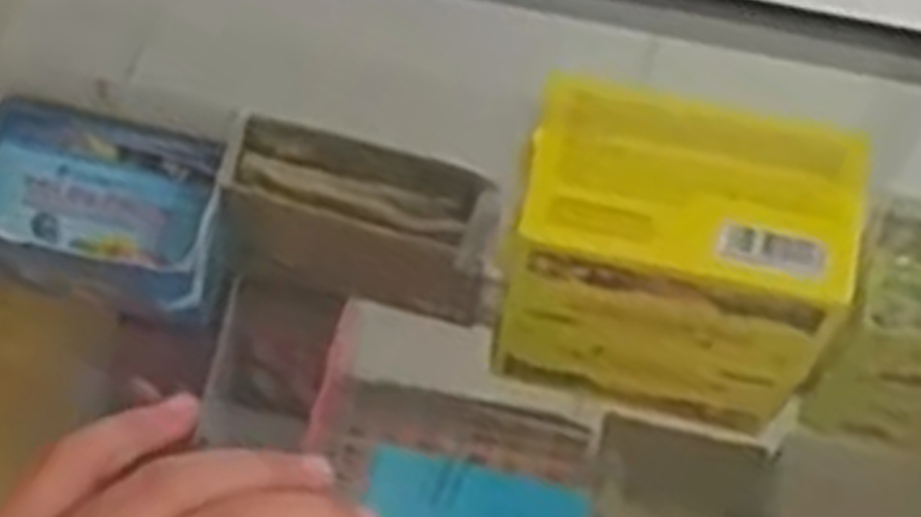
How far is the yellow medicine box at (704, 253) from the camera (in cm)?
58.7
